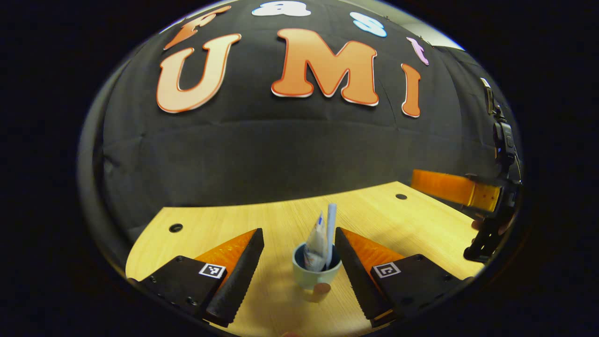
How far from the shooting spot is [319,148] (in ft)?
1.587

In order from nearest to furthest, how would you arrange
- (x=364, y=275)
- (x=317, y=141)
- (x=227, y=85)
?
(x=364, y=275)
(x=227, y=85)
(x=317, y=141)

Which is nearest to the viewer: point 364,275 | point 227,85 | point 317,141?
point 364,275

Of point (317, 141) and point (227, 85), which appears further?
point (317, 141)

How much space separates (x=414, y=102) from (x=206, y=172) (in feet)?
3.078

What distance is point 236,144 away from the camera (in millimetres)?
416

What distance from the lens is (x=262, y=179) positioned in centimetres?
49.5

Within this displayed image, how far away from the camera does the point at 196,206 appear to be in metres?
0.487

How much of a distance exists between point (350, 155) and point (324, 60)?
39.0cm

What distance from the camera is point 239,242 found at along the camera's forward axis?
4.45 inches

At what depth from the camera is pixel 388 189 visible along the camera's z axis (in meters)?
0.618

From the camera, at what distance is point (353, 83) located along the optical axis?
0.390 m

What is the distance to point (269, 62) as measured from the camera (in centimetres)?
31.7

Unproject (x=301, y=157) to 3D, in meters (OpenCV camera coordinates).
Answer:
(0.011, -0.055, 0.486)

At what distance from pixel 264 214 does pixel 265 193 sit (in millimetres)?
89

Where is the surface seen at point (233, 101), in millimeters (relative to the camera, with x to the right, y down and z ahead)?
(-184, -227, 352)

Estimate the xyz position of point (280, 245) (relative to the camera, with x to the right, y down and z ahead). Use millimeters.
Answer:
(-45, 215, 339)

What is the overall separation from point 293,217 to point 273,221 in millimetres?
66

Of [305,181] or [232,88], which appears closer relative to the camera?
[232,88]

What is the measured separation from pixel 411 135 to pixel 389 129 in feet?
0.612

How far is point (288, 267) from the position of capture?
10.56 inches

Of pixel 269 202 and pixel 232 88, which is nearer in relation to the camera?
pixel 232 88

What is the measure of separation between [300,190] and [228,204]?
0.284 metres
